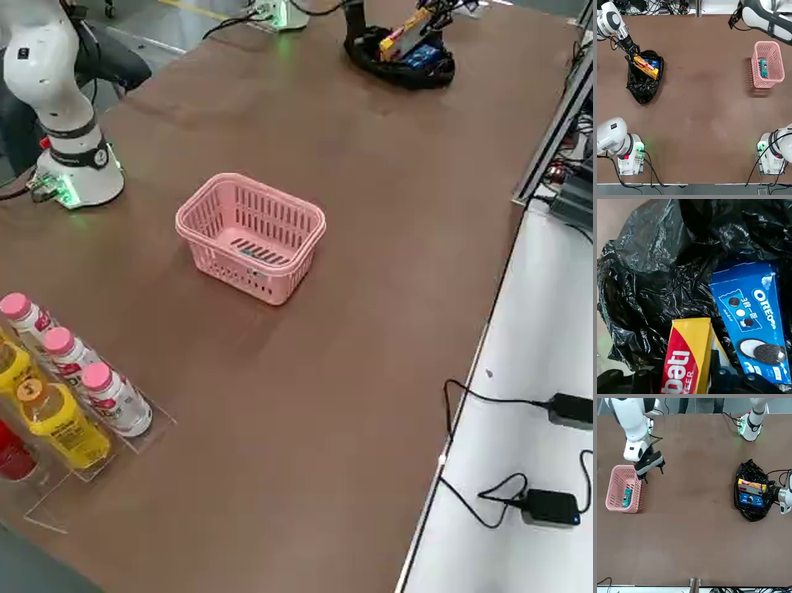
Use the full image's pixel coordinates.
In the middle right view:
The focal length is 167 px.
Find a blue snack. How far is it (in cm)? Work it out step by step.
Pixel: (754, 319)
Endpoints: (726, 329), (782, 322)
Size in pixels = √((782 - 726)² + (329 - 322)²) = 56 px
True size ≈ 5.9 cm
Depth = focal length × true size / size in pixels = 167 × 5.9 / 56 = 17.6 cm
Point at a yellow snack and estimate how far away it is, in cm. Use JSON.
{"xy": [683, 366], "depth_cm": 11.0}
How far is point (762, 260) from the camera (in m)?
0.145
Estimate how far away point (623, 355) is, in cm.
28.3
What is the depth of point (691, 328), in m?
0.128
